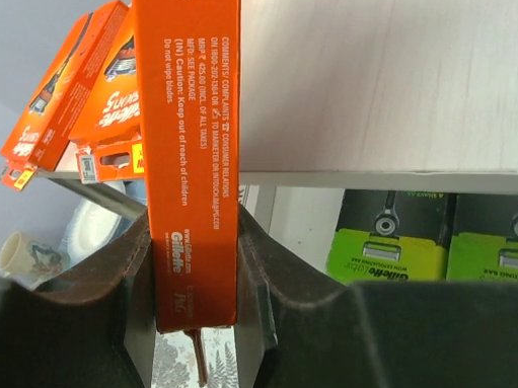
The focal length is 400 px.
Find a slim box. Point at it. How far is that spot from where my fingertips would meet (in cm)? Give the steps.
Where the fingertips would meet: at (197, 211), depth ≈ 14.9 cm
Slim box: at (393, 234), depth ≈ 35.4 cm
Forward = object depth − fingertip depth = 35.4 − 14.9 = 20.5 cm
Right of the fingertips ≈ 17.4 cm
Down from the fingertips ≈ 4.7 cm
Distance = √(forward² + right² + down²) = √(20.5² + 17.4² + 4.7²) = 27.3 cm
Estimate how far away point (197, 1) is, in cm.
8.4
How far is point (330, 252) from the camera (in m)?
0.389
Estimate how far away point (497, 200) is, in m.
0.310
